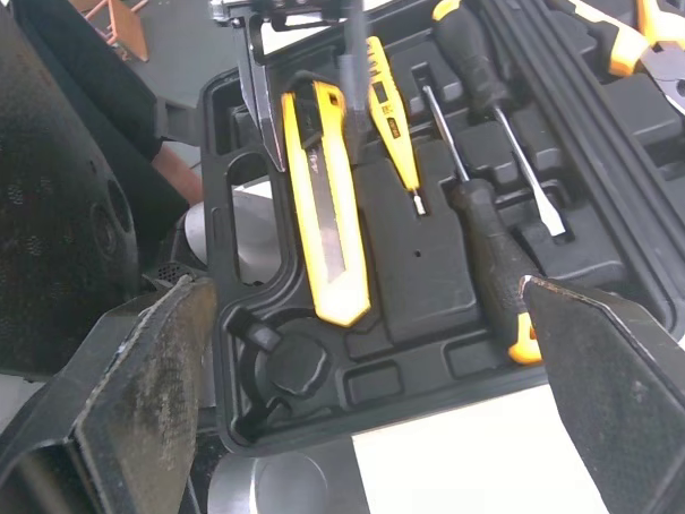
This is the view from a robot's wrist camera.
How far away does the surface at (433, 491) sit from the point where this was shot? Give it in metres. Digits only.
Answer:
0.171
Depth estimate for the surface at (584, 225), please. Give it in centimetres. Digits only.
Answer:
18.0
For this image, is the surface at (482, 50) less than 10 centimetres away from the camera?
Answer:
no
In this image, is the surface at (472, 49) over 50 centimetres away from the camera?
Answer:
no
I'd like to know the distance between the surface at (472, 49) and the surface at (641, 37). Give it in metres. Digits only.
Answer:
0.075
